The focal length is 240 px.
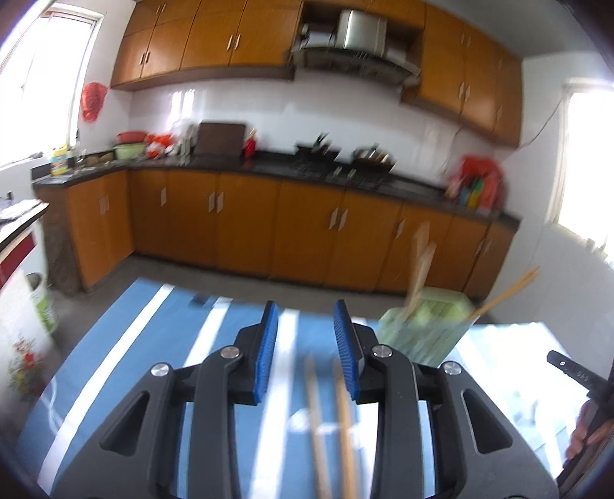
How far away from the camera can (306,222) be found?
1.39m

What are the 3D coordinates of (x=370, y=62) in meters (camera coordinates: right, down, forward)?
(0.399, -1.170, 1.080)

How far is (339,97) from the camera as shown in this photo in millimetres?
1542

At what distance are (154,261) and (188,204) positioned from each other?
1.910 feet

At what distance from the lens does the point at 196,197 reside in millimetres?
1329

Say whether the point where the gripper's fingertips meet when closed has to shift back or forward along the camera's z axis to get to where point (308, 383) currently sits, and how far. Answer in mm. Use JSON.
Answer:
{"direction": "forward", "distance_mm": 170}

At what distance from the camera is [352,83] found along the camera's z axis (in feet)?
4.89

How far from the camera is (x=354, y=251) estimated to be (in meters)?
1.47

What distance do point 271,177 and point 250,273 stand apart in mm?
656

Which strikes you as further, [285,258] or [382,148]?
[382,148]

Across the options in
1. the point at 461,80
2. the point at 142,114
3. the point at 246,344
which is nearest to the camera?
the point at 246,344

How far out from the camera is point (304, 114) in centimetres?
161.0

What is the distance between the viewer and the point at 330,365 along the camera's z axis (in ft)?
1.11

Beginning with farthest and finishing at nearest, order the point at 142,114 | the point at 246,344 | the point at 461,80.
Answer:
1. the point at 142,114
2. the point at 461,80
3. the point at 246,344

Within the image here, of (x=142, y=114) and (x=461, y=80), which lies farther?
(x=142, y=114)

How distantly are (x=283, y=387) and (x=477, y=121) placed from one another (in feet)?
6.55

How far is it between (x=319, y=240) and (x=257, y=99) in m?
1.22

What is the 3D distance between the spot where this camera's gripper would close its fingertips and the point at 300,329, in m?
0.29

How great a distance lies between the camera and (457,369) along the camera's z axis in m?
0.06

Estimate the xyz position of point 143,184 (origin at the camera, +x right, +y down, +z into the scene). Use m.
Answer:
(-1.111, -0.448, 1.282)

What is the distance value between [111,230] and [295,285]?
4.507 ft

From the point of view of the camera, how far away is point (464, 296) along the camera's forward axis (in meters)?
1.62

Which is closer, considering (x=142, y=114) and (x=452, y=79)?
(x=452, y=79)

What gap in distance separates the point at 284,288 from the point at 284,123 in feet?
4.07

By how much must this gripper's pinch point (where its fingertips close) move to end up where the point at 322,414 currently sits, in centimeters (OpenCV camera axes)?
(2.2, 18.1, 12.6)

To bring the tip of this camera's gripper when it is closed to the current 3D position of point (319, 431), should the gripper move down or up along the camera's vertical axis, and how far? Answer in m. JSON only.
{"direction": "down", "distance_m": 0.191}

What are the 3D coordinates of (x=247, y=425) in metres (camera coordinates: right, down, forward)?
(-0.072, 0.214, 0.223)
